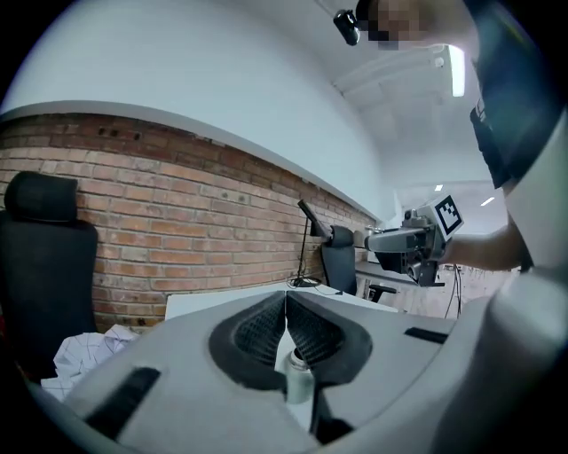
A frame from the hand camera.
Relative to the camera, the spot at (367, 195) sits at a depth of 148.9 cm.
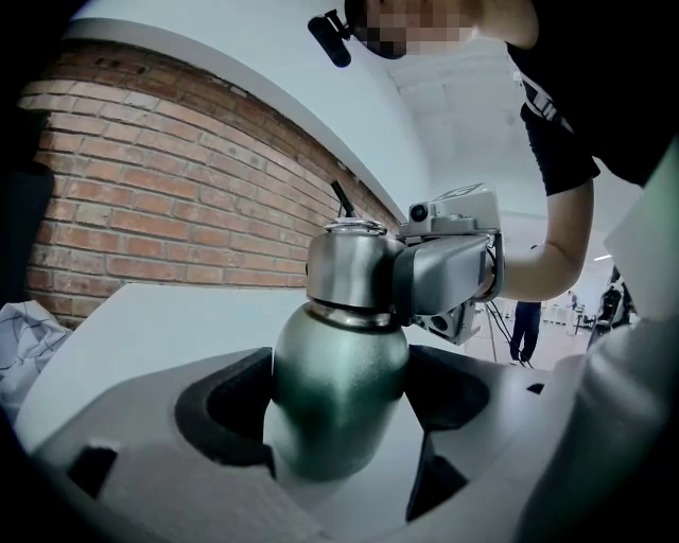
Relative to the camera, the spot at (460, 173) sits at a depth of 205.0 cm.
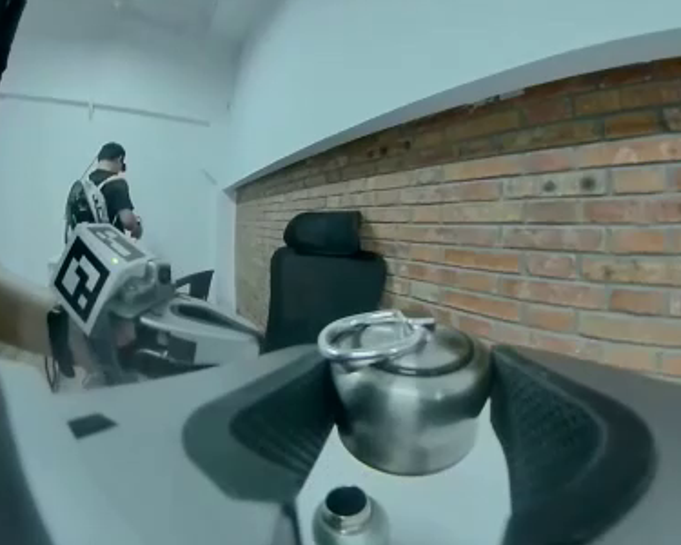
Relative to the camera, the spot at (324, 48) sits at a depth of 97.1 cm.
